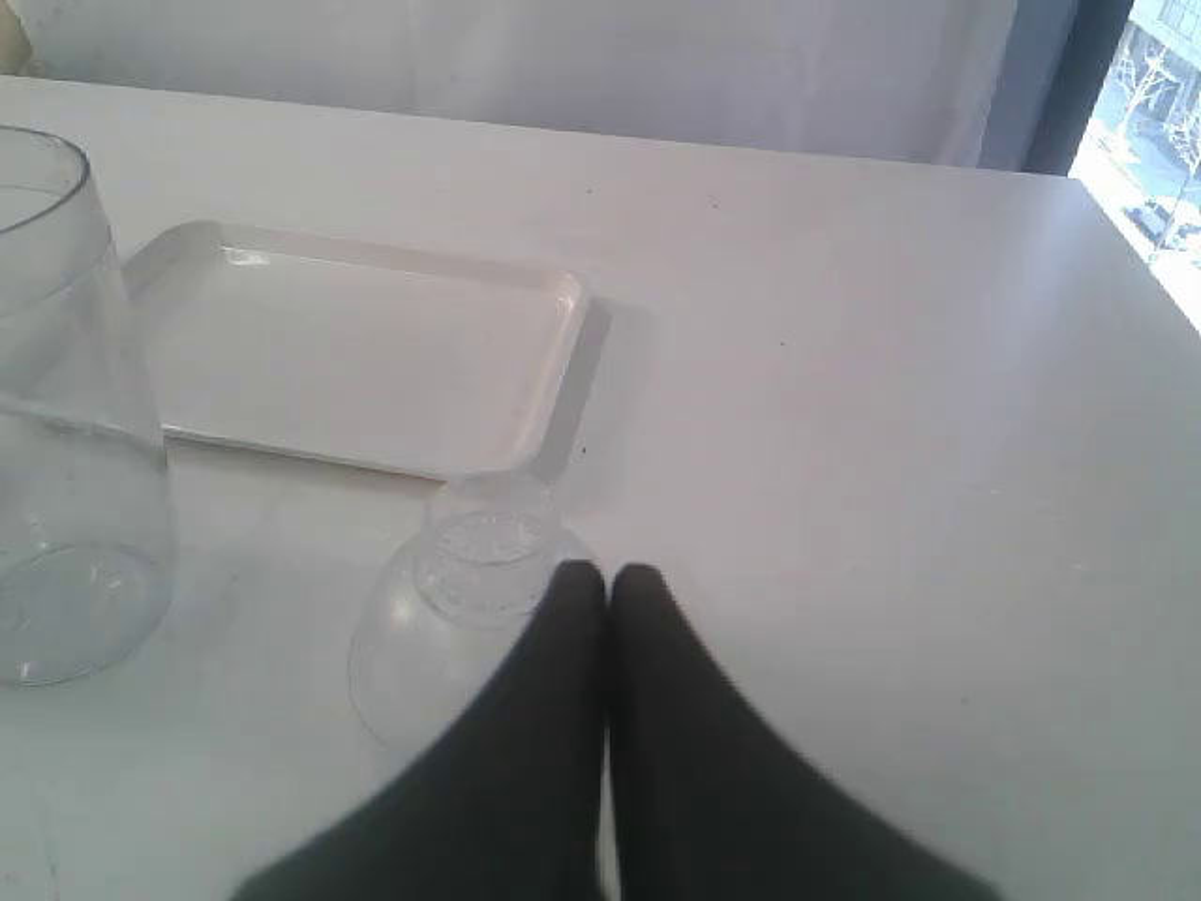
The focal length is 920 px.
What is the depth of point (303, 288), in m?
0.51
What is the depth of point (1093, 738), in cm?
30.6
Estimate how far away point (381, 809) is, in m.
0.07
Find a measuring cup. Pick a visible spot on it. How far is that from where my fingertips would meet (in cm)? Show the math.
Where the fingertips would meet: at (610, 672), depth ≈ 12.0 cm
Measuring cup: at (57, 432), depth ≈ 26.2 cm
Ahead = object depth - fingertip depth = 26.2 - 12.0 = 14.2 cm
Right of the fingertips ≈ -15.3 cm
Down from the fingertips ≈ -2.8 cm
Straight-line distance = √(ahead² + right² + down²) = √(14.2² + (-15.3)² + (-2.8)²) = 21.1 cm
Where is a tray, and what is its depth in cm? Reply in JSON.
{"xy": [359, 346], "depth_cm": 46.3}
